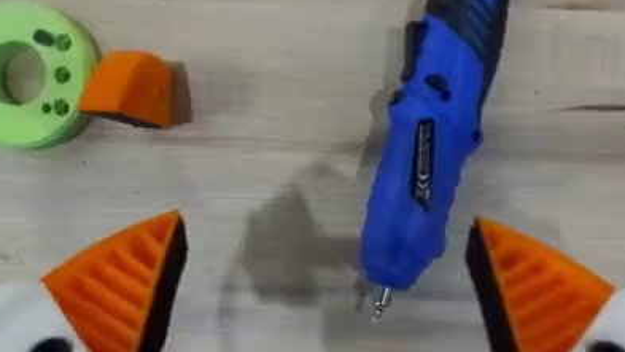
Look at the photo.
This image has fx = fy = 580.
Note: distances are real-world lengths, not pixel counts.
The distance of the spot at (587, 233) from the spot at (253, 153) is about 8.3 in.
In this image, the depth of the spot at (253, 153) is roughly 14.3 in.
The distance of the spot at (31, 105) from the spot at (274, 222) is about 6.3 in.
The vector from the spot at (434, 268) to the spot at (582, 72) has a length of 5.9 in.
The camera's distance to the spot at (434, 268) comes out to 14.1 in.
